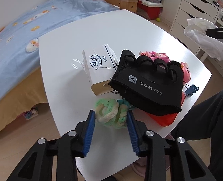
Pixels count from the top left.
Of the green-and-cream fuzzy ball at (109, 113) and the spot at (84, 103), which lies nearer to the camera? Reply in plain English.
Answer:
Of the spot at (84, 103) and the green-and-cream fuzzy ball at (109, 113), the one nearer the lens is the green-and-cream fuzzy ball at (109, 113).
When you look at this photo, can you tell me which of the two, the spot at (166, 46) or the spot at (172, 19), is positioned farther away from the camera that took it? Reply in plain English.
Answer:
From the camera's viewpoint, the farther of the spot at (166, 46) and the spot at (172, 19) is the spot at (172, 19).
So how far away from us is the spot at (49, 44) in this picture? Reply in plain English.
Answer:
The spot at (49, 44) is at a depth of 21.9 cm.
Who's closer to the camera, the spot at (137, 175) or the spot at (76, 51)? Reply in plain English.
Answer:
Between the spot at (137, 175) and the spot at (76, 51), the one closer to the camera is the spot at (76, 51).
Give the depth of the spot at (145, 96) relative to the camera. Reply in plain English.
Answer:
Along the camera's viewing axis, the spot at (145, 96) is 10.7 cm out.
